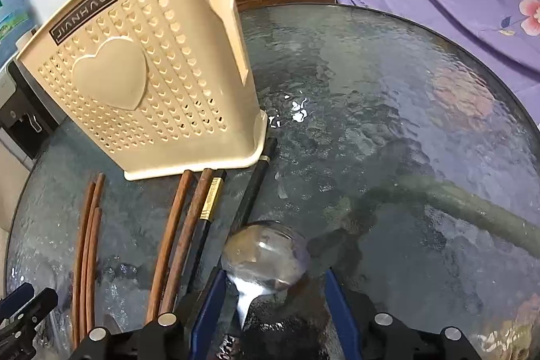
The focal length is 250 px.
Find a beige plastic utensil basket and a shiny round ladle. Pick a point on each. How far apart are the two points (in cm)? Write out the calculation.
Beige plastic utensil basket: pixel (143, 58), depth ≈ 9.6 cm
Shiny round ladle: pixel (266, 257), depth ≈ 11.4 cm
Offset in the image plane ≈ 11.8 cm
Depth offset = 11.4 - 9.6 = 1.8 cm
Total distance = √(offset in the image plane² + depth offset²) = √(11.8² + 1.8²) = 11.9 cm
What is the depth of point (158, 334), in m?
0.065
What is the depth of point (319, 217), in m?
0.149
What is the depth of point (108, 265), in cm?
15.9
